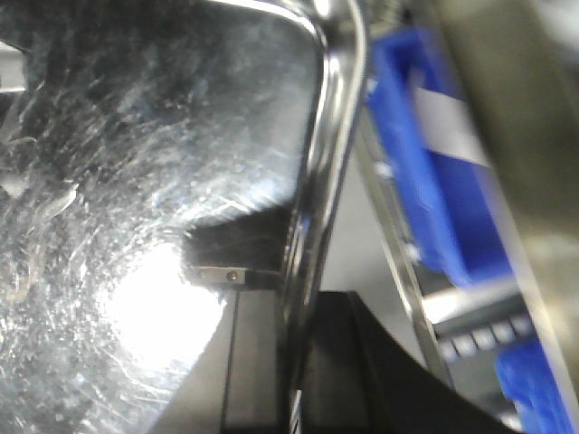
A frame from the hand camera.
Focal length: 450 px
the surface at (37,178) camera depth:
15 cm
camera distance the surface at (64,322) minus the surface at (323,367):
8 cm
the surface at (112,376) observed depth:
17 cm
the surface at (345,353) distance from viewpoint:
9 cm
farther of the surface at (61,213) and the surface at (318,222):
the surface at (61,213)
Euclidean distance the surface at (323,367) to the surface at (37,178):
12 cm
